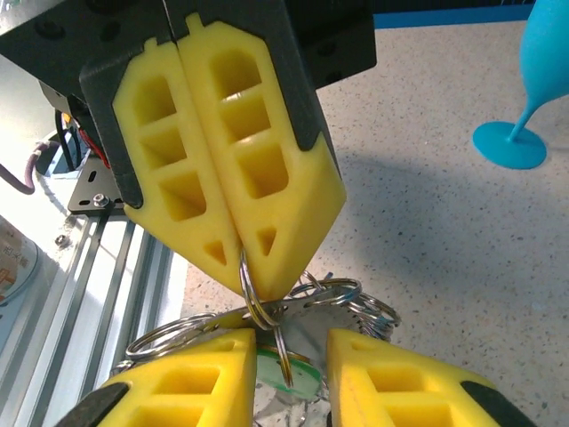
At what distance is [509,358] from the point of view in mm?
247

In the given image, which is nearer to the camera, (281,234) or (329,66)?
(281,234)

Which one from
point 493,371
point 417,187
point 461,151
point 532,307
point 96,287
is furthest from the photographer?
point 461,151

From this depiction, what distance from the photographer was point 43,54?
3.68 inches

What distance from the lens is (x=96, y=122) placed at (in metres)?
0.085

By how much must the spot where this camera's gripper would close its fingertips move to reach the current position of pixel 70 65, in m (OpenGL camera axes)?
(-0.063, 0.078, -0.005)

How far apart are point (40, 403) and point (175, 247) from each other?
0.812 ft

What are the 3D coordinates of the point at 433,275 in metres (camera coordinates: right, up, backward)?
(0.123, -0.048, -0.289)

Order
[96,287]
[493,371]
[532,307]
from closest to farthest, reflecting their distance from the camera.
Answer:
[493,371]
[532,307]
[96,287]

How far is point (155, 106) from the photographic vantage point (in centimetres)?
8.5

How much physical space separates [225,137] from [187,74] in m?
0.018

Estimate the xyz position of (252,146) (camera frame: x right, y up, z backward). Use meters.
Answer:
(-0.007, 0.016, -0.077)

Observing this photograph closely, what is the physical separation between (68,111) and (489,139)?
42.4 centimetres

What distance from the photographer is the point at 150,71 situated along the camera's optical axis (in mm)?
81

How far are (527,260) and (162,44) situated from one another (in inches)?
12.81

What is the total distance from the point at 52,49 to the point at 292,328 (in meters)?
0.103

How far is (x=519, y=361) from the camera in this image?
24.6 centimetres

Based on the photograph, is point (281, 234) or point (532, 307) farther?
point (532, 307)

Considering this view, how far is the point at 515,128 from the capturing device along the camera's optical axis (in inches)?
14.15

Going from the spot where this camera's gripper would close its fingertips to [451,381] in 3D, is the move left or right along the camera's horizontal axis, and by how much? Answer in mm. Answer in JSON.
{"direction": "right", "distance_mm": 29}

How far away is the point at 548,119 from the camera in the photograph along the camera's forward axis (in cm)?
39.9

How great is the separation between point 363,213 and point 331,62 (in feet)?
0.717

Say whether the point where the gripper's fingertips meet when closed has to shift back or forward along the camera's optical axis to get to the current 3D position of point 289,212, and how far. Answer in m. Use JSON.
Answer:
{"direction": "back", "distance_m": 0.017}

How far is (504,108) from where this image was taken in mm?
413

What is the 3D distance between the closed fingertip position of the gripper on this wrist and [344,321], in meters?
0.028

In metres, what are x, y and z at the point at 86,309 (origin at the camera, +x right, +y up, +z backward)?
(-0.162, -0.075, -0.282)

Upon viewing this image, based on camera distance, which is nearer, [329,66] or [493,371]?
[329,66]
